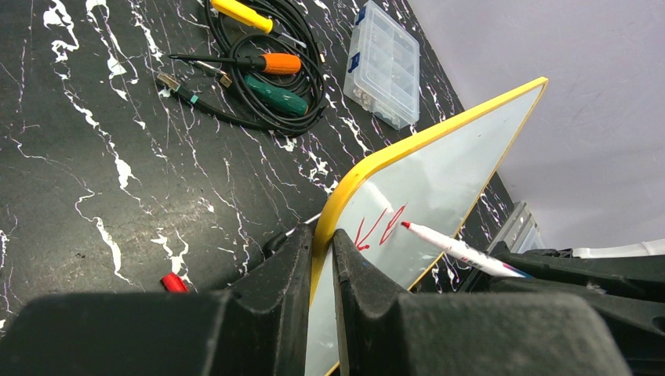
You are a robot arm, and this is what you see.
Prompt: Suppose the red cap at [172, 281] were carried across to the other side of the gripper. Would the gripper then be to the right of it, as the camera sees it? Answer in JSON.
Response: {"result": "no"}

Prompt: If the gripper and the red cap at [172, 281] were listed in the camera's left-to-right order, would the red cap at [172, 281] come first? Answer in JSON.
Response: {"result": "yes"}

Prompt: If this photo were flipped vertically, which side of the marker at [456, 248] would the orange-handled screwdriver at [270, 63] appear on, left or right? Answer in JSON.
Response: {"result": "left"}

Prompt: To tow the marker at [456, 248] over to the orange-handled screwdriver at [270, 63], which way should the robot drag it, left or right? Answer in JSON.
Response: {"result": "left"}

